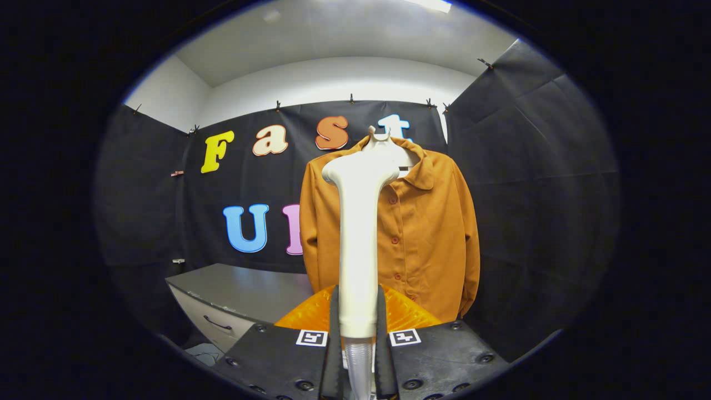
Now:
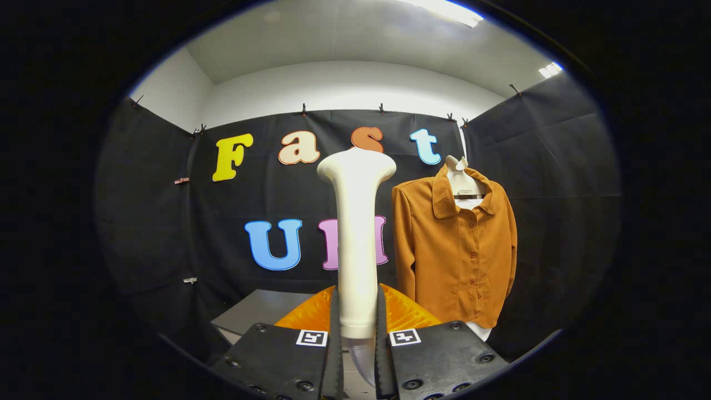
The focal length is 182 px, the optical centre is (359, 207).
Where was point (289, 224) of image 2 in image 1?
[257, 208]
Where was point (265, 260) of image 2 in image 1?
[238, 242]
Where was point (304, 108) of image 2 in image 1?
[278, 104]
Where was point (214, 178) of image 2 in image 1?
[202, 170]
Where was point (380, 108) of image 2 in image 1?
[350, 98]
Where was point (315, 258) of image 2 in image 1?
[280, 241]
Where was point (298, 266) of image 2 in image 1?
[265, 248]
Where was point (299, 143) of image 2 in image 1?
[270, 136]
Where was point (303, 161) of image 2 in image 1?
[273, 152]
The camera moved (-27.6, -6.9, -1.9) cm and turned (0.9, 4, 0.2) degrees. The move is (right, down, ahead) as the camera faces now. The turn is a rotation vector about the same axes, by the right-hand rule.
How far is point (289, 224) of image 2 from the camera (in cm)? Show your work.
Same point in image 1: (257, 208)
Lens distortion: too large to triangulate
Estimated depth ≈ 91.1 cm
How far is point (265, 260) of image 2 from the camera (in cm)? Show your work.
Same point in image 1: (238, 242)
Lens distortion: too large to triangulate
Estimated depth ≈ 86.6 cm
